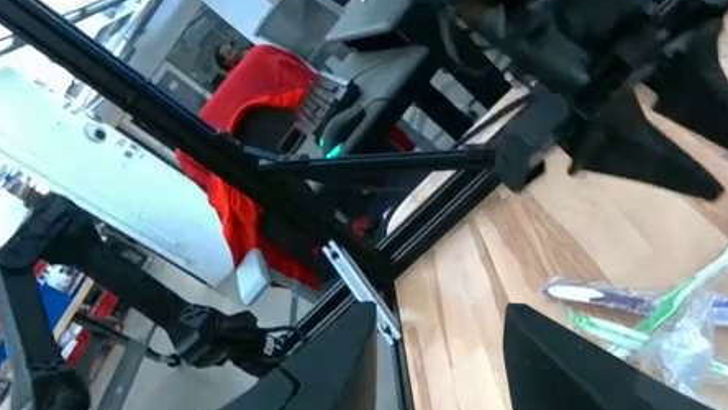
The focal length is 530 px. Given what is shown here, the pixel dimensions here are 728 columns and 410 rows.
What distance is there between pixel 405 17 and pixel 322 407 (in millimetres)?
1045

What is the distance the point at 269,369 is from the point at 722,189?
2.202ft

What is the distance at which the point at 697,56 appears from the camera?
0.292 m

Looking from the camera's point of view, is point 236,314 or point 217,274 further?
point 217,274

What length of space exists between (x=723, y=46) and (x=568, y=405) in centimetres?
56.1

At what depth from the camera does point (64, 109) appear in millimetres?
4306

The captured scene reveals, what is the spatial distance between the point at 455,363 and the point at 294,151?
93.0 centimetres

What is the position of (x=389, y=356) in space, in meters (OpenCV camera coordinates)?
(0.031, 0.181, 0.626)

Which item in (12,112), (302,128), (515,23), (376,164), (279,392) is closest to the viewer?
(279,392)

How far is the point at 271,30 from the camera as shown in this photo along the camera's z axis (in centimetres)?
277.1

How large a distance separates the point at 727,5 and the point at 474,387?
35.6 centimetres

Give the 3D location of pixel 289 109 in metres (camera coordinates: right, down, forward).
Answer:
(-0.225, -0.290, 1.657)

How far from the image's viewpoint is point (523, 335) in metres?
0.088

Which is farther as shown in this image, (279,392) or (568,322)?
(568,322)

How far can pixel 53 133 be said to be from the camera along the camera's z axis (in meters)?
4.230

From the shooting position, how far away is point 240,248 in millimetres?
1632

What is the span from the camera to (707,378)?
1.075 feet

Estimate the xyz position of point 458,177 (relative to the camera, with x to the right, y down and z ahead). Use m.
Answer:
(0.127, -0.036, 0.715)

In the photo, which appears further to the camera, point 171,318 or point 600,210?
point 171,318

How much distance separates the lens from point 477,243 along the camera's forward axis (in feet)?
2.048

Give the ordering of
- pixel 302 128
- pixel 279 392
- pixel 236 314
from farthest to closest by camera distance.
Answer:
pixel 302 128 > pixel 236 314 > pixel 279 392

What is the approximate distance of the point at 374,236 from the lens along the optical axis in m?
0.852

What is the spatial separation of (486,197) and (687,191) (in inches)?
15.39
